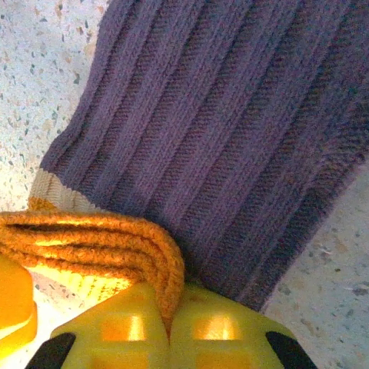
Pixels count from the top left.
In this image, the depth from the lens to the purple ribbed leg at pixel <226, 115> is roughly 8.3 centimetres.
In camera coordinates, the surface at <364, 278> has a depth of 7.7 centimetres.
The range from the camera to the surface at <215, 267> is 8.7 centimetres.
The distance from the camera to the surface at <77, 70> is 10.5 centimetres.
